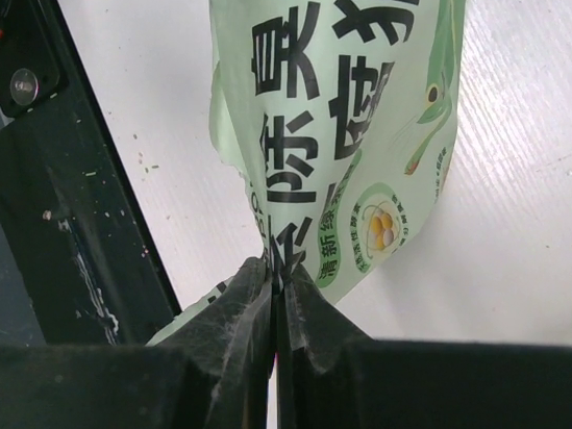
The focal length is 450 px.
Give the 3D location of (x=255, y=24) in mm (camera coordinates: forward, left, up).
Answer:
(116, 8, 50)

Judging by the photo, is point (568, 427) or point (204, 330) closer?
point (568, 427)

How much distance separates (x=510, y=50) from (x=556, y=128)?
5.2cm

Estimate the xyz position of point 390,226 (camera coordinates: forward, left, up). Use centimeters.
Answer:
(18.2, -4.2, -0.5)

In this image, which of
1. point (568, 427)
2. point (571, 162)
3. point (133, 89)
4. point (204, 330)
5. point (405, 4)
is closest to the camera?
point (568, 427)

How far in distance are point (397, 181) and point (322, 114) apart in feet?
0.222

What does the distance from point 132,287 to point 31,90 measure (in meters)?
0.182

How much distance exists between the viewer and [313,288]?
0.112 m

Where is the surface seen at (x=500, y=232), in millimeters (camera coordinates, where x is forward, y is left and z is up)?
(269, -128, -11)

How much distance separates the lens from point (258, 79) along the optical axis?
0.388 feet

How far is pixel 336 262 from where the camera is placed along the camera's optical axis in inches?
6.22

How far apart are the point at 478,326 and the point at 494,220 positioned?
0.217 feet

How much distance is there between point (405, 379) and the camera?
0.108 ft

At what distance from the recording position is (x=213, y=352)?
2.87 inches

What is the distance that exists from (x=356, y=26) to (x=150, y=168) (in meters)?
0.262

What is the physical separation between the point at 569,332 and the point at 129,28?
14.25 inches

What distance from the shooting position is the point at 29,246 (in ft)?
1.264

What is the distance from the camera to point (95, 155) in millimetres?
358

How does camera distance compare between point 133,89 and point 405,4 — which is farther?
point 133,89

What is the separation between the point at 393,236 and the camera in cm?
18.7

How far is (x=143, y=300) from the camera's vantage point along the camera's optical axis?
13.99 inches

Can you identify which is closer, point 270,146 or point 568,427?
point 568,427

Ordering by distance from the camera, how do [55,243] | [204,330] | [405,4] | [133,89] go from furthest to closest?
[55,243] → [133,89] → [405,4] → [204,330]
